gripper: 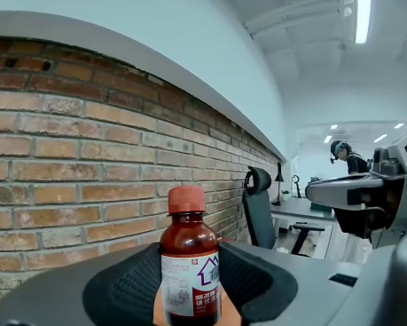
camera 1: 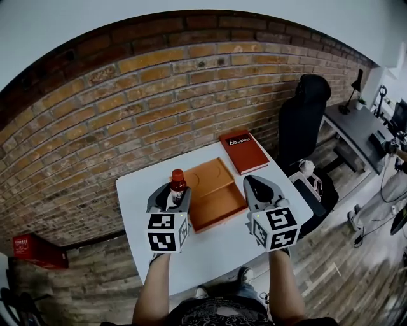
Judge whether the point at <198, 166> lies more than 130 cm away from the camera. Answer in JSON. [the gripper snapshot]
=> {"estimate": false}
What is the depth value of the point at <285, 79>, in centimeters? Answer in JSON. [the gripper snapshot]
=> {"estimate_cm": 232.7}
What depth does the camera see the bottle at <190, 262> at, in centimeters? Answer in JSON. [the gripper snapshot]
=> {"estimate_cm": 7.1}
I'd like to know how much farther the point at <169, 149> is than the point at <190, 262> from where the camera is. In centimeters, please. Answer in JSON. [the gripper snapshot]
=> {"estimate_cm": 41.2}
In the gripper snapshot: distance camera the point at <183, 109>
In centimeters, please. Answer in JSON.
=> {"estimate_cm": 55.1}
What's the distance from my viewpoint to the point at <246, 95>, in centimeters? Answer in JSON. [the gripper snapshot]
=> {"estimate_cm": 78.5}
